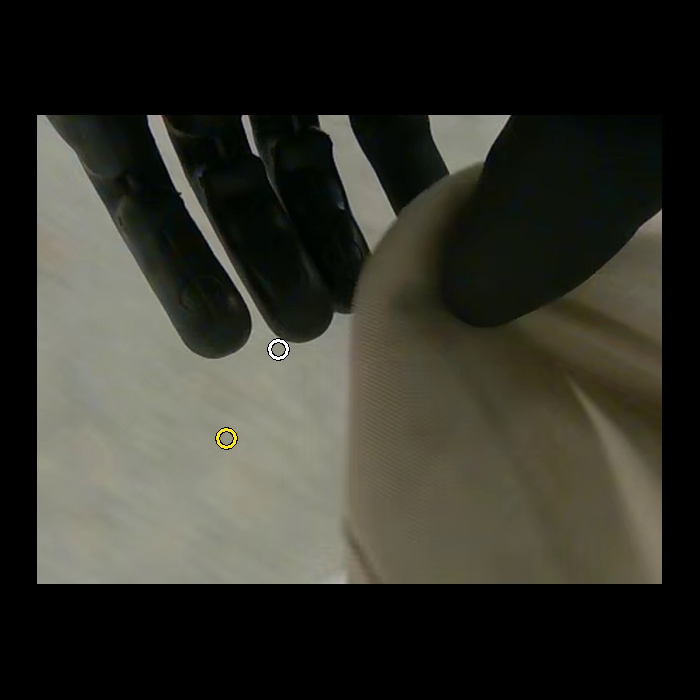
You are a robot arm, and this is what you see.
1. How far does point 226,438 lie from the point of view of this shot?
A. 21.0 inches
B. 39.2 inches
A
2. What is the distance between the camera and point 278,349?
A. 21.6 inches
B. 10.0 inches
A
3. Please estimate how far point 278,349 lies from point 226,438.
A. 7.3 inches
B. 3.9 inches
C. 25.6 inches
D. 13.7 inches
B
